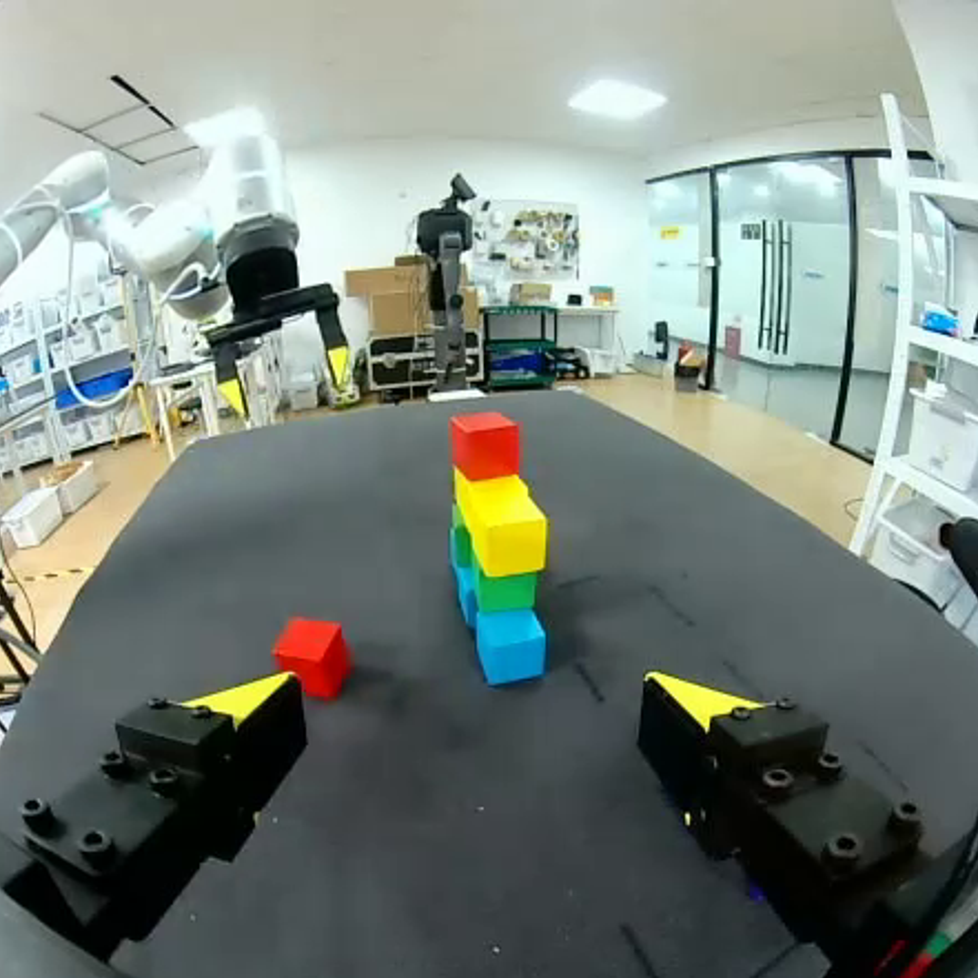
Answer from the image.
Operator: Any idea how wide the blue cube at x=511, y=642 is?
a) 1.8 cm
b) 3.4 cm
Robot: b
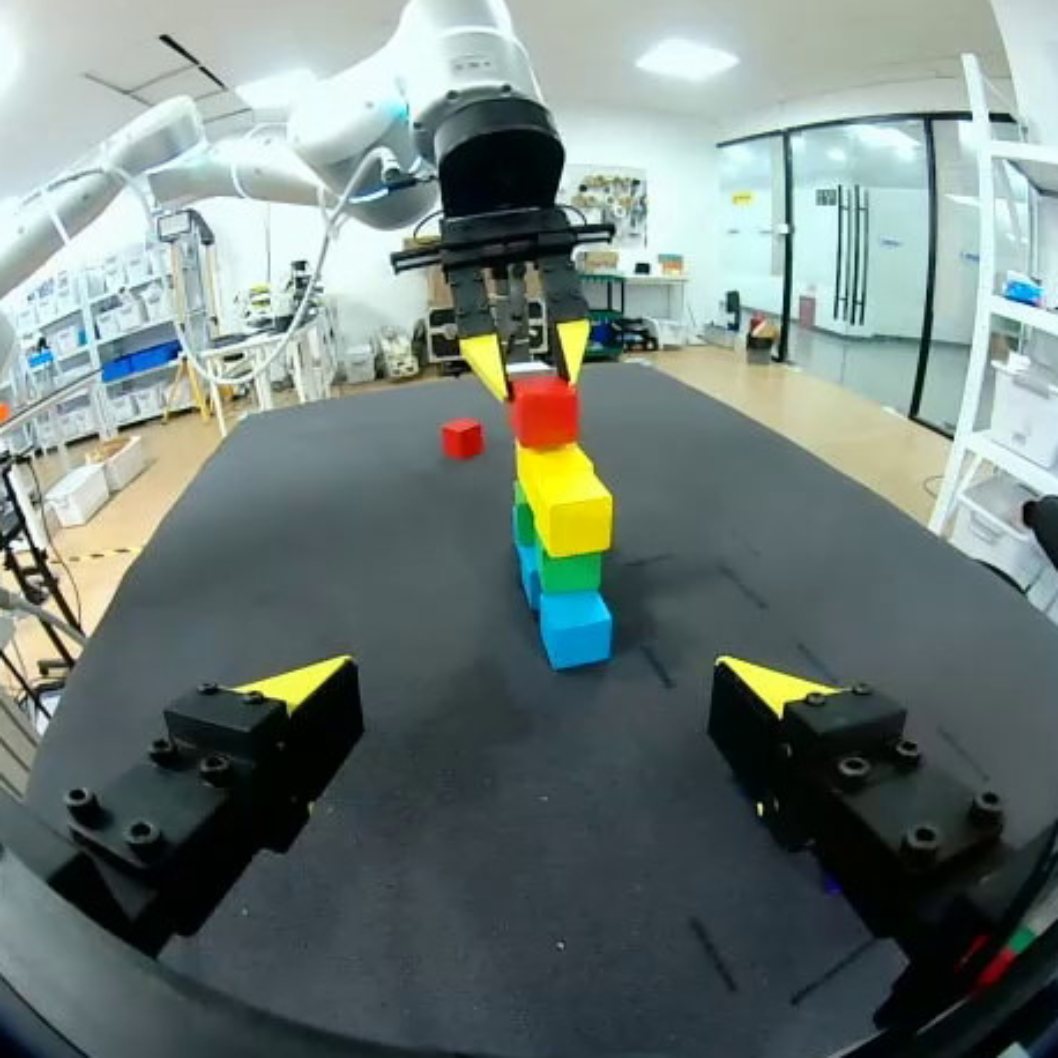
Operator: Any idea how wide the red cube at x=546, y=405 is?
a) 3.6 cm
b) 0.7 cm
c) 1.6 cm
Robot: a
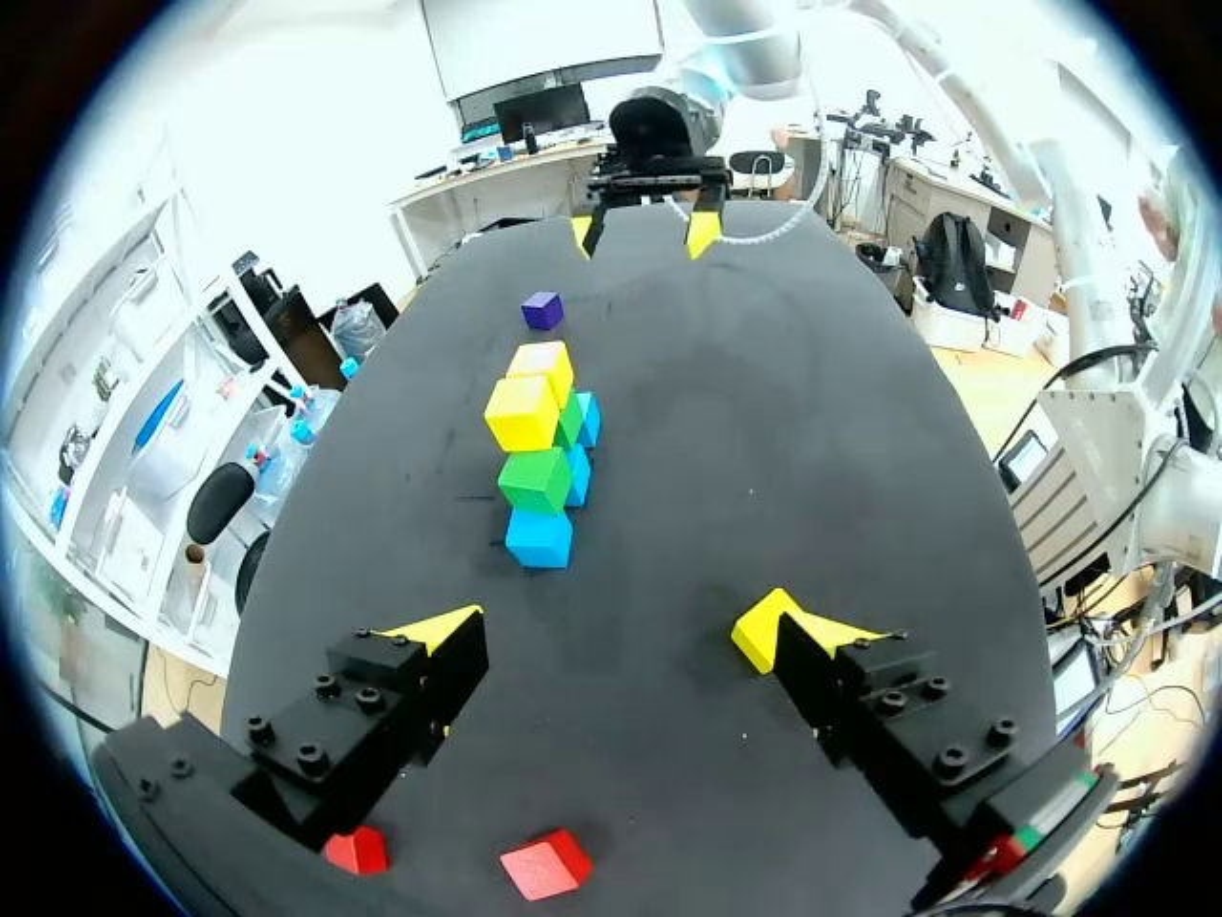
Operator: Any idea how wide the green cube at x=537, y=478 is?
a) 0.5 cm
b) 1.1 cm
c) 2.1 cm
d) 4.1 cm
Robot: d
